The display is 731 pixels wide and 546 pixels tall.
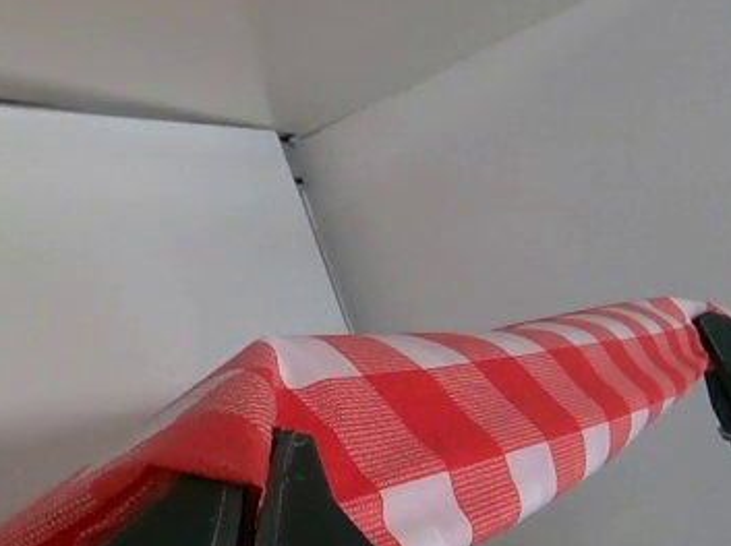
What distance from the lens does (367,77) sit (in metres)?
0.950

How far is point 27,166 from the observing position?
2.209ft

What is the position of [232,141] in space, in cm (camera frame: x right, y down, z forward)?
(-15.6, -15.2, 96.0)

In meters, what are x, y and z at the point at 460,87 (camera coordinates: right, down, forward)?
(0.111, -0.219, 1.010)

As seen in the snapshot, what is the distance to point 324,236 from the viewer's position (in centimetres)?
110.8

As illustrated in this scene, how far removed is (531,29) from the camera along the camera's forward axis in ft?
3.169

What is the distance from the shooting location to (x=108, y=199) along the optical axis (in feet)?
2.435

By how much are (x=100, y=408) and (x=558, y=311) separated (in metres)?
0.559

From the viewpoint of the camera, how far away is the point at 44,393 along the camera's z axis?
60.0 centimetres

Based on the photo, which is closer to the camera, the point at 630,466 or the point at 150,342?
the point at 150,342

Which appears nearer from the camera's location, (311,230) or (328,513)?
(328,513)

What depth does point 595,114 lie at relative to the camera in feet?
3.090

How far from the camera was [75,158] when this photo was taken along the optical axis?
725mm

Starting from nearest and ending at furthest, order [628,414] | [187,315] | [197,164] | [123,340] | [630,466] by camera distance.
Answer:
[628,414] → [123,340] → [187,315] → [197,164] → [630,466]

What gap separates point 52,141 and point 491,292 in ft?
1.789

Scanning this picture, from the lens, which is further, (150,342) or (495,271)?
(495,271)

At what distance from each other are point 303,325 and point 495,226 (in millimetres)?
262

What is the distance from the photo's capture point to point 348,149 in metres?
1.085

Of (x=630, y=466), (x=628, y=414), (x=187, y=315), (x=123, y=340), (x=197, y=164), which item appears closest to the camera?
(x=628, y=414)

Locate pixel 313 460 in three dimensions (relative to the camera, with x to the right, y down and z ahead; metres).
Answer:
(-0.008, 0.029, 0.122)

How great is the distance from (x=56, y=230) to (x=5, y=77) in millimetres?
127

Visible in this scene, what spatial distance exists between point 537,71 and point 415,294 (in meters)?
0.302

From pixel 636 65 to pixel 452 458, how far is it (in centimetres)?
81.7
